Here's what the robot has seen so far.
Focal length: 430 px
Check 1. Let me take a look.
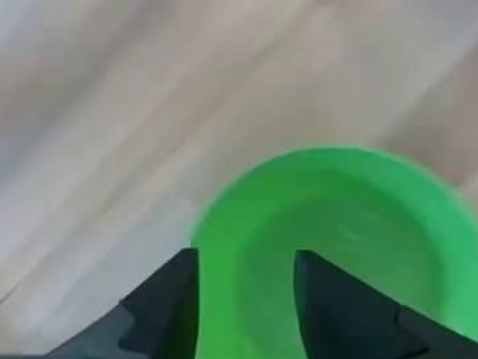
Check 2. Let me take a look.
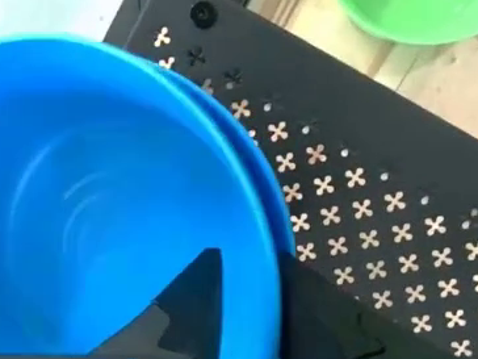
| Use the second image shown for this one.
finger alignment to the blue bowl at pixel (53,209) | left: 6.6 centimeters and up: 0.2 centimeters |
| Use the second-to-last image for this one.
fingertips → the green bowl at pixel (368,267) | 12.8 centimeters |
